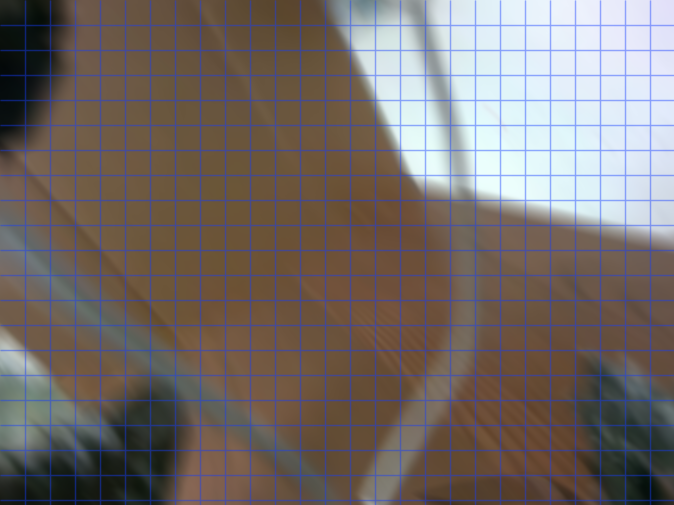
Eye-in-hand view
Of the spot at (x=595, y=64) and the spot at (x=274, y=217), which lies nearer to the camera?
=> Going with the spot at (x=595, y=64).
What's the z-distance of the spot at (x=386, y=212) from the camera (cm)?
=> About 97.8 cm from the camera.
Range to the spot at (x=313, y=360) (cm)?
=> It's about 68.2 cm away.
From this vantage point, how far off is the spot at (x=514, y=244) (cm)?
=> The spot at (x=514, y=244) sits about 67.3 cm away.
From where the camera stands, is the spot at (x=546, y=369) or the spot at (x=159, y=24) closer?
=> The spot at (x=546, y=369) is closest.
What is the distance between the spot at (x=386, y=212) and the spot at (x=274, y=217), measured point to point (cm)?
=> It comes to 23.8 cm.
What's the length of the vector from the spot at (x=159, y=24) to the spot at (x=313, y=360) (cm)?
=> About 61.2 cm, straight-line.
